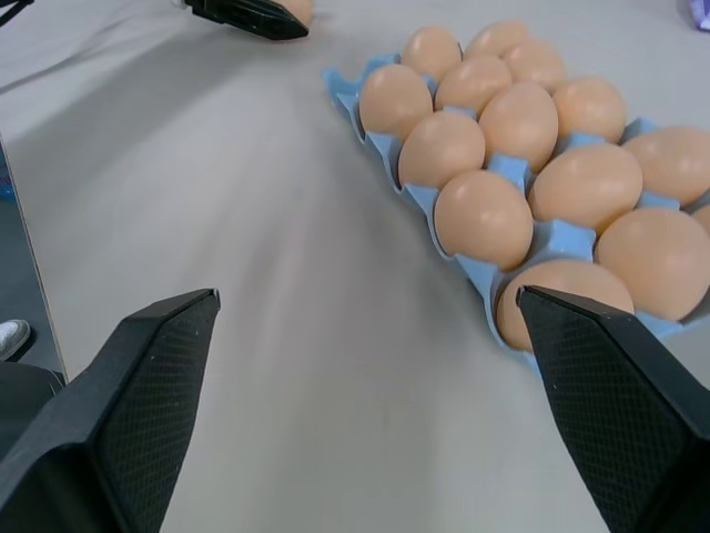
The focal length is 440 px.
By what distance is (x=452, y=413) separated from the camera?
18.0 cm

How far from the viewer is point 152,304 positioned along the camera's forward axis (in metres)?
0.084

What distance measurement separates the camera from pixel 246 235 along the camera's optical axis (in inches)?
9.90

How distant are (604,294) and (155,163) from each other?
0.876 feet

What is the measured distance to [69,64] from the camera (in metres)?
0.360

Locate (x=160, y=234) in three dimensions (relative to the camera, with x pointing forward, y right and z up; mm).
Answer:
(249, -108, 18)

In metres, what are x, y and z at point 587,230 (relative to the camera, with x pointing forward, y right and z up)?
(0.193, 0.106, 0.016)

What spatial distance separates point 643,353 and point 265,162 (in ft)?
0.843

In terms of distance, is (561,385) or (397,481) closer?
(561,385)

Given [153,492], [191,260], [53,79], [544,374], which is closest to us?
[153,492]

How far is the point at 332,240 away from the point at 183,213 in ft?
0.300

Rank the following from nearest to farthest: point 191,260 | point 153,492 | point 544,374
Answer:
1. point 153,492
2. point 544,374
3. point 191,260

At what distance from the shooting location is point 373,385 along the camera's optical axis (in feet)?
0.625

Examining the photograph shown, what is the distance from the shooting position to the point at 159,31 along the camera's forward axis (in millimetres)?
401

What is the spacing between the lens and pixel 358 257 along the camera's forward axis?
0.781 feet

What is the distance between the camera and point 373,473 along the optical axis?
0.549 ft

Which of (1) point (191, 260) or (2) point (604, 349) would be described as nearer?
(2) point (604, 349)

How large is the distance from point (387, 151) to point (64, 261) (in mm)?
188

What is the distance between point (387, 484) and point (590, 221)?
0.145 m

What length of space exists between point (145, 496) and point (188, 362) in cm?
2.4

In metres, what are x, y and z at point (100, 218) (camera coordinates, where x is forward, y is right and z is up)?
(0.258, -0.148, 0.028)

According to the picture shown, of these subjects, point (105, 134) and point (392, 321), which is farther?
point (105, 134)

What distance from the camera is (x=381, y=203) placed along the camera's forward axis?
0.264 m
